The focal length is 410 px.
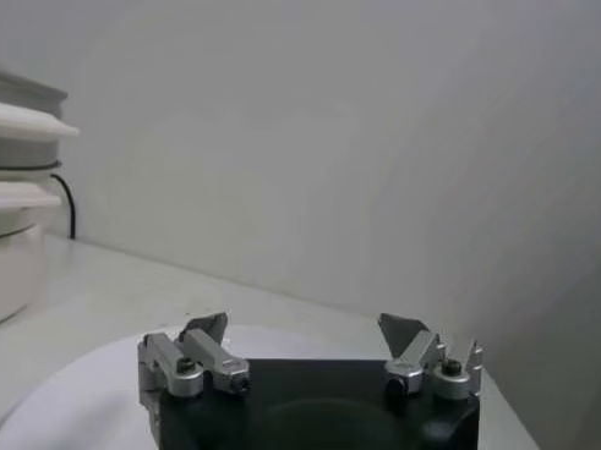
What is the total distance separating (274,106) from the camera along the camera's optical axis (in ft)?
1.913

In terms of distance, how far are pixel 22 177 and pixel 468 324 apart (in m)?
0.575

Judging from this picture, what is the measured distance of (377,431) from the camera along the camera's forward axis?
127mm

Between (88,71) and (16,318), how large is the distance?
1.353 ft

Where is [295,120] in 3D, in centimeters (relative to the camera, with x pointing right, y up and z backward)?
(-0.8, 14.9, -58.3)

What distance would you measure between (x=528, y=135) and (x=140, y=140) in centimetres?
55.4

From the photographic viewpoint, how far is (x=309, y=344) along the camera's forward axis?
0.418 meters

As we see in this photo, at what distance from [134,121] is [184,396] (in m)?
0.567

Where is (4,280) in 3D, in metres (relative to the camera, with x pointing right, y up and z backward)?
(-0.255, -0.048, -0.337)

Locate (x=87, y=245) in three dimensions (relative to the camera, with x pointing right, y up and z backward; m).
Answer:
(-0.343, -0.032, -0.638)

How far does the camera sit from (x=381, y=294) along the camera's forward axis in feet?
1.985

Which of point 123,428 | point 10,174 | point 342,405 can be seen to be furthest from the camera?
point 10,174

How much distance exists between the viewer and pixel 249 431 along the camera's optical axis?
123 millimetres

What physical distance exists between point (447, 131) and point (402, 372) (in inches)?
18.64

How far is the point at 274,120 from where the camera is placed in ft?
1.924

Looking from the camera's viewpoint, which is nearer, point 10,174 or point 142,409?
point 142,409

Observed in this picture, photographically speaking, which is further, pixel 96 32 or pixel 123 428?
pixel 96 32

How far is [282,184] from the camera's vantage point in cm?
59.9

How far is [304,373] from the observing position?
160 millimetres

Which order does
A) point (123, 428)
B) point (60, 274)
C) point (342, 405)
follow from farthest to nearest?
point (60, 274), point (123, 428), point (342, 405)

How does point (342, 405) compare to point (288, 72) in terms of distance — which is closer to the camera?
point (342, 405)

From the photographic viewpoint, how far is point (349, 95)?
567 mm

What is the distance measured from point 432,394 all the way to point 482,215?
47.2cm
